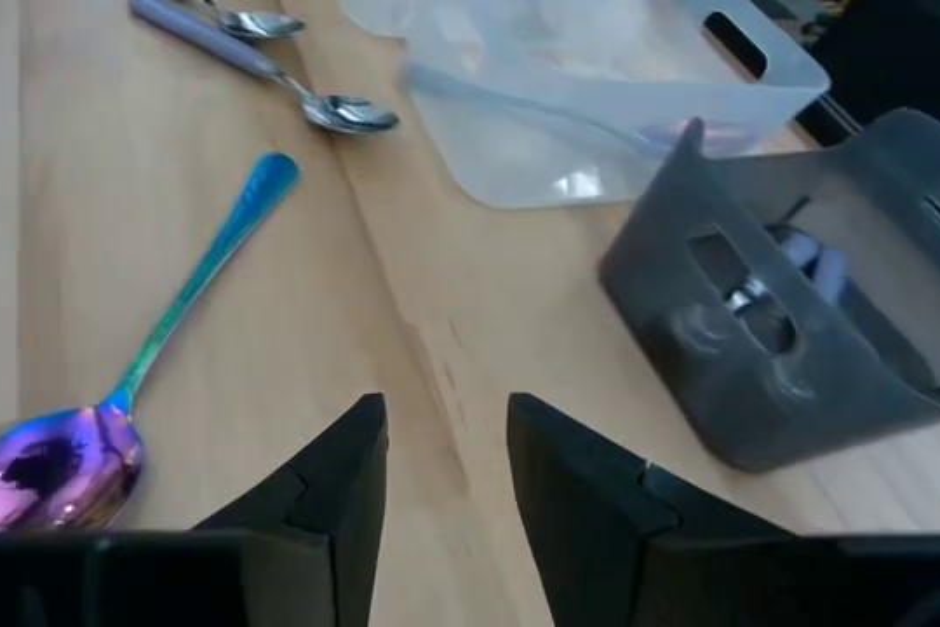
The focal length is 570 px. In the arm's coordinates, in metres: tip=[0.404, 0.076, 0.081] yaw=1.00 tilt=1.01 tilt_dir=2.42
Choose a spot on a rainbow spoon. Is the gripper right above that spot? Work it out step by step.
Rainbow spoon: pixel (32, 474)
Where the gripper would land: (365, 539)
Error right in the image ~ -0.098 m
Error up in the image ~ 0.007 m
Image right, in the arm's axes = (cos(yaw), sin(yaw)) = (cos(1.00), sin(1.00)) = (0.540, 0.841)
Image up, in the arm's axes = (-sin(yaw), cos(yaw)) = (-0.841, 0.540)
Move = error right * image right + error up * image up = -0.098 * (0.540, 0.841) + 0.007 * (-0.841, 0.540) = (-0.059, -0.079) m
Goal = tip + move = (0.404, 0.076) + (-0.059, -0.079) = (0.345, -0.003) m
Distance to move = sqrt((-0.059)**2 + (-0.079)**2) = 0.099 m
Lined up (within 0.02 m)? 0.099 >= 0.02, so no
